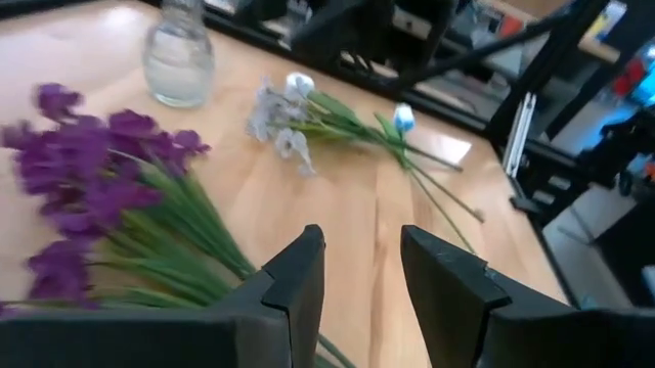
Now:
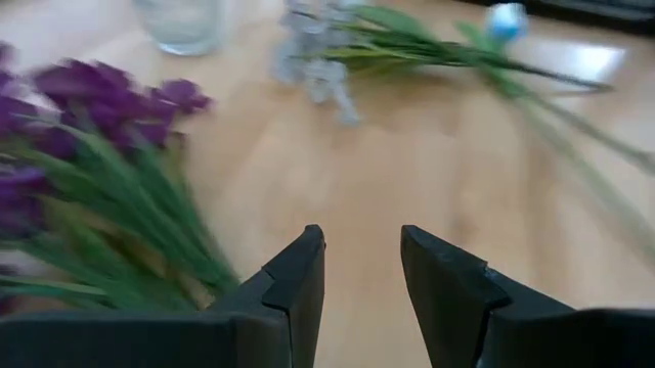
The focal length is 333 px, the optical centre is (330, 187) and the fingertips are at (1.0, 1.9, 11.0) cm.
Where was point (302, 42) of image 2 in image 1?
[270, 112]
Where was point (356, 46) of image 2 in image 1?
[311, 122]
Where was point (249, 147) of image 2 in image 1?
[239, 185]
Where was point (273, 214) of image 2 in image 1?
[263, 232]
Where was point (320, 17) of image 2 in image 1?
[289, 99]
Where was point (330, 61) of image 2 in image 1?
[294, 131]
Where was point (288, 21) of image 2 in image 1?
[264, 97]
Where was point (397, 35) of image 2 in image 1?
[337, 117]
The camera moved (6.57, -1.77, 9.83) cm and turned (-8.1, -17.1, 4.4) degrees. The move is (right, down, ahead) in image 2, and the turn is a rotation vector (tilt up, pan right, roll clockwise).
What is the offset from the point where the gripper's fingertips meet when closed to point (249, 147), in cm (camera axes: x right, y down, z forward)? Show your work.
Same point in image 1: (239, 185)
Lens distortion: small
Without the rotation = (239, 185) rotated by (8.1, 17.1, -4.4) degrees = (339, 141)
Shift in x = 339 - 249 = 90 px
Pixels from centre = 339 - 330 = 9 px
Depth = (focal length * move right - pixels from centre * move ahead) / shift = (333 * 6.57 - 9 * 9.83) / 90 = (2187.81 - 88.47) / 90 = 2099.34 / 90 = 23.3 cm
Right of the camera = (x - centre x) * depth / focal length = (249 - 330) * 23.3 / 333 = -5.7 cm
Down from the camera = (y - centre y) * depth / focal length = (147 - 187) * 23.3 / 333 = -2.8 cm
From the fingertips = (right, down, depth) - fingertips = (-5.7, -2.8, 23.3) - (1.0, 1.9, 11.0) = (-6.7, -4.7, 12.3) cm
If I closed now, would that point be between the fingertips? no
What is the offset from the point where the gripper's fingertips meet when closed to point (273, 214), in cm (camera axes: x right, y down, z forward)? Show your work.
Same point in image 1: (263, 232)
Lens distortion: small
Without the rotation = (263, 232) rotated by (8.1, 17.1, -4.4) degrees = (365, 185)
Shift in x = 365 - 273 = 92 px
Pixels from centre = 365 - 330 = 35 px
Depth = (focal length * move right - pixels from centre * move ahead) / shift = (333 * 6.57 - 35 * 9.83) / 92 = (2187.81 - 344.05) / 92 = 1843.76 / 92 = 20.0 cm
Right of the camera = (x - centre x) * depth / focal length = (273 - 330) * 20.0 / 333 = -3.4 cm
Down from the camera = (y - centre y) * depth / focal length = (214 - 187) * 20.0 / 333 = 1.6 cm
From the fingertips = (right, down, depth) - fingertips = (-3.4, 1.6, 20.0) - (1.0, 1.9, 11.0) = (-4.4, -0.3, 9.0) cm
If I closed now, would that point be between the fingertips? no
